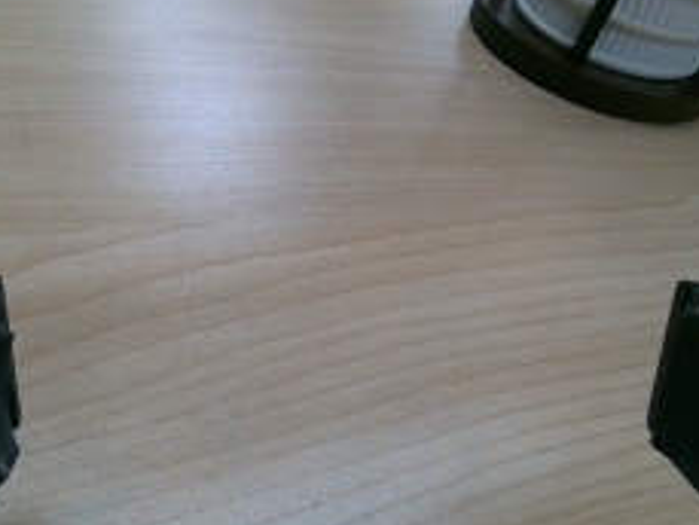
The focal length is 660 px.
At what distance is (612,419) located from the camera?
6.24 inches

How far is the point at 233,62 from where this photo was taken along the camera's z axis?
22.2 centimetres

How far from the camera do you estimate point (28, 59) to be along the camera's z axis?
0.193 metres

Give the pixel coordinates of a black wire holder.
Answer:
(596, 56)

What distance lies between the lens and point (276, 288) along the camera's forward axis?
0.157 meters

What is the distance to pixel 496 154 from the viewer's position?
0.226 meters

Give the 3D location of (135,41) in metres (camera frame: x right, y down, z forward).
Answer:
(-0.071, -0.073, 0.215)

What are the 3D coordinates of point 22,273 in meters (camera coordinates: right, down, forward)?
(-0.072, 0.002, 0.139)

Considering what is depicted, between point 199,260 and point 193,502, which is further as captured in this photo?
point 199,260

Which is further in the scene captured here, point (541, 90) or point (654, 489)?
point (541, 90)

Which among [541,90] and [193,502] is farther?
[541,90]

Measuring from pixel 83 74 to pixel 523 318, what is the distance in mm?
145

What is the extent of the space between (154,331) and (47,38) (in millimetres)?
121

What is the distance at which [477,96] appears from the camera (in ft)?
0.822

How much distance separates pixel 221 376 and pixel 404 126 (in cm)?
11.8

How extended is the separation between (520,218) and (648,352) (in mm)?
51

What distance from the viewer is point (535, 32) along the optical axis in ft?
0.898

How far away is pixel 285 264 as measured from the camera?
163 mm
